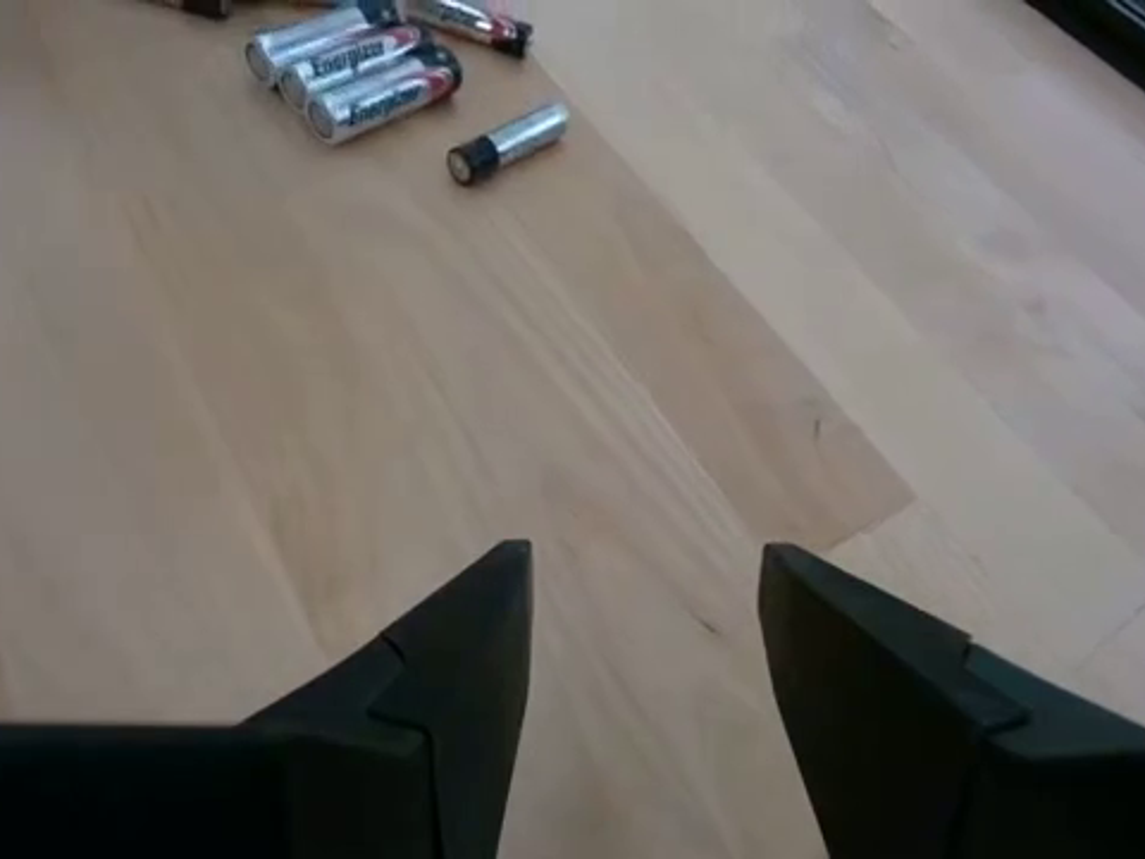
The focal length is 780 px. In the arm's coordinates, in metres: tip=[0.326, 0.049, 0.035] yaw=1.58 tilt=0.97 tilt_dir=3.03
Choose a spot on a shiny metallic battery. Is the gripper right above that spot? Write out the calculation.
Shiny metallic battery: at (280, 46)
Going straight down, the gripper lands at: (589, 675)
Gap right in the picture: about -0.092 m
Gap up in the picture: about 0.170 m
Picture right, in the arm's axes = (cos(yaw), sin(yaw)) = (cos(1.58), sin(1.58)) = (-0.009, 1.000)
Picture up, in the arm's axes = (-sin(yaw), cos(yaw)) = (-1.000, -0.009)
Move = gap right * picture right + gap up * picture up = -0.092 * (-0.009, 1.000) + 0.170 * (-1.000, -0.009) = (-0.169, -0.094) m
New position = tip + move = (0.326, 0.049) + (-0.169, -0.094) = (0.157, -0.045) m
Length of the move = sqrt((-0.169)^2 + (-0.094)^2) = 0.193 m
Lined up (within 0.02 m)? 0.193 >= 0.02, so no
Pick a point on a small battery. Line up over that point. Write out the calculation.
Small battery: at (535, 130)
Going straight down, the gripper lands at: (589, 675)
Gap right in the picture: about -0.018 m
Gap up in the picture: about 0.160 m
Picture right, in the arm's axes = (cos(yaw), sin(yaw)) = (cos(1.58), sin(1.58)) = (-0.009, 1.000)
Picture up, in the arm's axes = (-sin(yaw), cos(yaw)) = (-1.000, -0.009)
Move = gap right * picture right + gap up * picture up = -0.018 * (-0.009, 1.000) + 0.160 * (-1.000, -0.009) = (-0.160, -0.019) m
New position = tip + move = (0.326, 0.049) + (-0.160, -0.019) = (0.166, 0.030) m
Length of the move = sqrt((-0.160)^2 + (-0.019)^2) = 0.161 m
Already lined up (within 0.02 m)? 0.161 >= 0.02, so no
